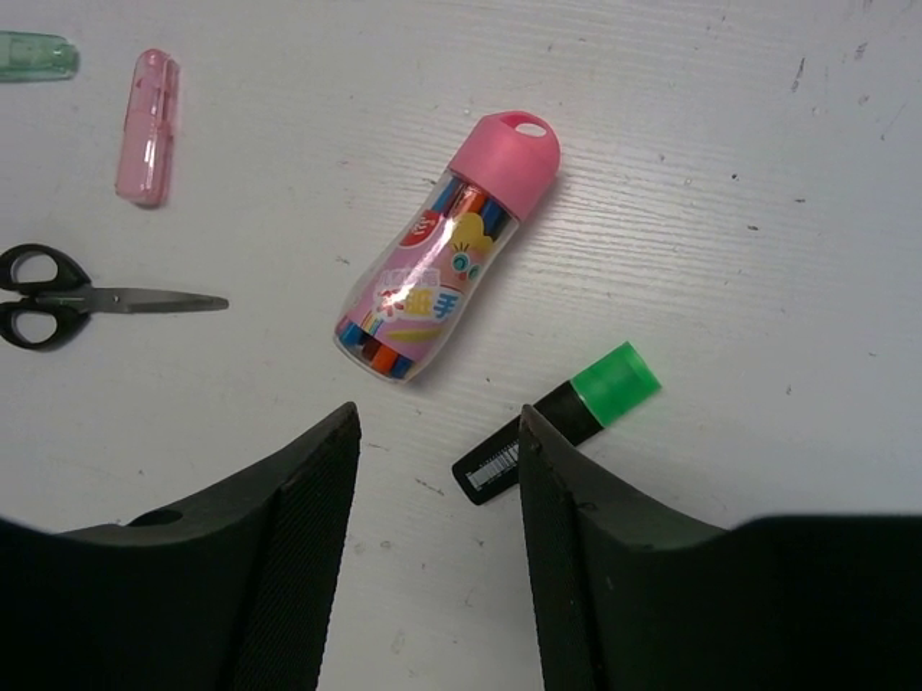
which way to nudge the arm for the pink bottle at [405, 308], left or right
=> left
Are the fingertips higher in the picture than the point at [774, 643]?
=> yes
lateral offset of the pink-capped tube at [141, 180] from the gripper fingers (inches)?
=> left 6.9 inches
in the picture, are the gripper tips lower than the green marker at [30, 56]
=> yes
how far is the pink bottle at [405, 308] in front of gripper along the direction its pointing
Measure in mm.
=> 89 millimeters
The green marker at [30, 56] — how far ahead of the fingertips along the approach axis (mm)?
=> 268 millimeters
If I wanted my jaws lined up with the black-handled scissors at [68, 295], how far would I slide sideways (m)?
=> left 0.232 meters
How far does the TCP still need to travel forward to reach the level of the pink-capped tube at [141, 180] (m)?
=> 0.191 meters
